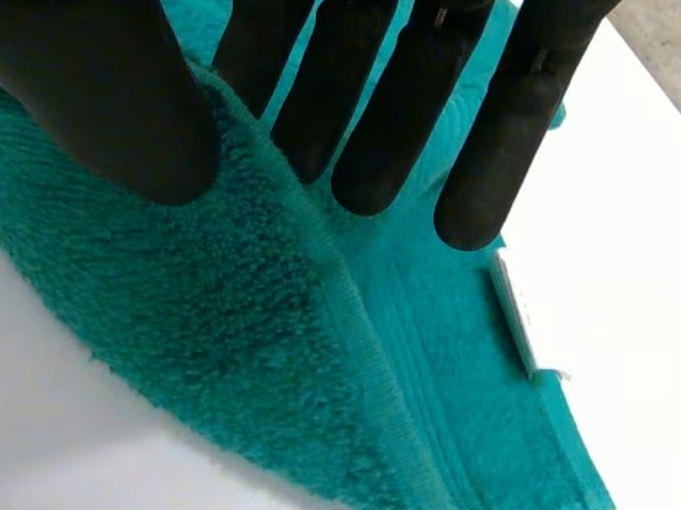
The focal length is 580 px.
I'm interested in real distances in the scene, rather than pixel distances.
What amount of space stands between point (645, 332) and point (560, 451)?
125mm

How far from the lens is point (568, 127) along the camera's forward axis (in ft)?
1.176

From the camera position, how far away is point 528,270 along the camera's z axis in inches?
10.38

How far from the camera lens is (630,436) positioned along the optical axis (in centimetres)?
25.6

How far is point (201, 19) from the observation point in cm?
19.6

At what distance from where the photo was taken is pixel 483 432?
0.631 feet

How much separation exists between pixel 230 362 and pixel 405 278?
0.081m

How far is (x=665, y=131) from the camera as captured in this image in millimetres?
511

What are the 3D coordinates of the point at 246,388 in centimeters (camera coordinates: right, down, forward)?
(-2.3, 3.3, 14.1)

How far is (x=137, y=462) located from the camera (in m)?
0.126

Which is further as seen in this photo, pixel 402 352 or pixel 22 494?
pixel 402 352

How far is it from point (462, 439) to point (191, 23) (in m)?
0.165

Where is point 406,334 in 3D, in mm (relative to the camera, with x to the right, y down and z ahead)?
(21, 26, 192)

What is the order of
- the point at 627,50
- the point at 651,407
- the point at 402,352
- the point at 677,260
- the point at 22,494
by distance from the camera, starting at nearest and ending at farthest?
1. the point at 22,494
2. the point at 402,352
3. the point at 651,407
4. the point at 677,260
5. the point at 627,50

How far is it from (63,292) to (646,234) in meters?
0.335

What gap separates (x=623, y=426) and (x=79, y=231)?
234 millimetres

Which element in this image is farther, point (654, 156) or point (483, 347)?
point (654, 156)

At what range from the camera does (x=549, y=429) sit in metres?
0.207

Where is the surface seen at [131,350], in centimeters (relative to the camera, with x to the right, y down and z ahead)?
(-4.9, 2.2, 13.1)

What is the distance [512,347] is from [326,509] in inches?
3.97

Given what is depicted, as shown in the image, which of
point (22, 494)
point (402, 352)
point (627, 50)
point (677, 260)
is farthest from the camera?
point (627, 50)

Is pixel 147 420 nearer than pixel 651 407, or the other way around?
pixel 147 420

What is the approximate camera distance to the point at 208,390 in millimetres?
137
